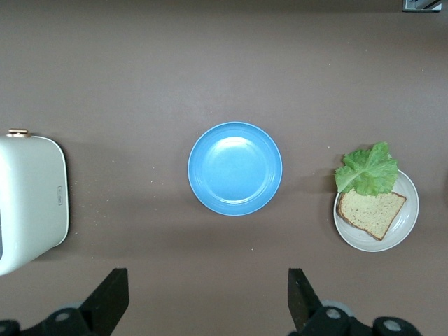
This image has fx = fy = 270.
(1) Suppose each object is pasted where the other one was. Is the white toaster located at (33, 169) now to the right or left of the lettuce leaf located at (369, 171)?
Solution: right
(2) In a mirror-image copy of this photo, is the lettuce leaf located at (369, 171) to the left or right of the white toaster located at (33, 169)?
Solution: left
